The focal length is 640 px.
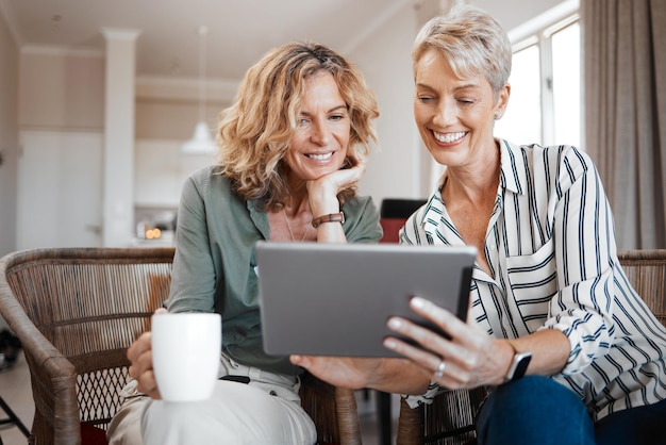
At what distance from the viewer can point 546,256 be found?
114 cm

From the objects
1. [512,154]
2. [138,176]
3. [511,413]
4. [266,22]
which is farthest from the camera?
[138,176]

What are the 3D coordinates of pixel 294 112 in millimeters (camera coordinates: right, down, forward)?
(-84, -238, 1384)

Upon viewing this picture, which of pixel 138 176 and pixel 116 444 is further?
pixel 138 176

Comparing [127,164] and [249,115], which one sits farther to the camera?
[127,164]

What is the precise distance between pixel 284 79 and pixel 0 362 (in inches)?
143

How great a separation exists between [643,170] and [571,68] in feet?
4.00

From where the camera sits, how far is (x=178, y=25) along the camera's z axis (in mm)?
6188

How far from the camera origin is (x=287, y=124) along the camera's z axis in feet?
4.58

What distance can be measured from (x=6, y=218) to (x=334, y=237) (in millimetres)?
5919

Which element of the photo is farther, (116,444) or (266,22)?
(266,22)

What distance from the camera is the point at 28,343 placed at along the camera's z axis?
973 mm

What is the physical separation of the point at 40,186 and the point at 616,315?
723 centimetres

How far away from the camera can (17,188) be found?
7.05 meters

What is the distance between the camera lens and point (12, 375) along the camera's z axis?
13.1 ft

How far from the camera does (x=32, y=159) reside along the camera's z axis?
23.6 ft

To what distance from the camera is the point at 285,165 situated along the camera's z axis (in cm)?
153

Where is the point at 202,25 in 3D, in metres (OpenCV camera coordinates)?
(-1.26, -1.91, 6.18)

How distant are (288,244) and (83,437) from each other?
2.32 feet

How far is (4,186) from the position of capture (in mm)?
6051

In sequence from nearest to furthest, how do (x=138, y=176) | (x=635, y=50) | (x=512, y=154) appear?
(x=512, y=154) < (x=635, y=50) < (x=138, y=176)

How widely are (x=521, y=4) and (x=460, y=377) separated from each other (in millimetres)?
3706

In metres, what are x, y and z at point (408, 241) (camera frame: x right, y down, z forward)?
(0.15, 0.04, 1.31)
